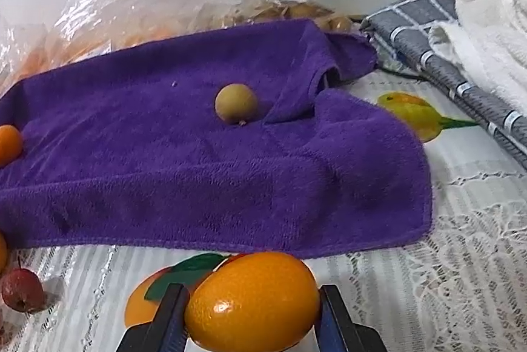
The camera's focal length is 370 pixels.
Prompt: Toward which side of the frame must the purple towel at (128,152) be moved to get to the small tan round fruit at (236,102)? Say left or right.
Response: right

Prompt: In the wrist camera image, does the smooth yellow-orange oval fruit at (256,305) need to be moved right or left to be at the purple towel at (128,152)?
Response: left

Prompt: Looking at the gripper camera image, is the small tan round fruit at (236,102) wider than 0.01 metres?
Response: yes

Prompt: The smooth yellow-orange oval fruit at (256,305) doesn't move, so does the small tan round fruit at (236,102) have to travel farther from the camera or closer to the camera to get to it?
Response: closer

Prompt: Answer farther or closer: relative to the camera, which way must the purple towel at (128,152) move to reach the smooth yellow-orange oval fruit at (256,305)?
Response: closer

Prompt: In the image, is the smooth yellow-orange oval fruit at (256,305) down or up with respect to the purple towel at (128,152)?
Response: down

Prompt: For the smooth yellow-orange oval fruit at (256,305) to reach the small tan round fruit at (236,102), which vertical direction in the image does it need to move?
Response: up

